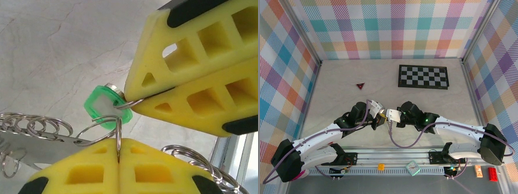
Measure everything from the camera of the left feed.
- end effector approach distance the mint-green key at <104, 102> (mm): 18
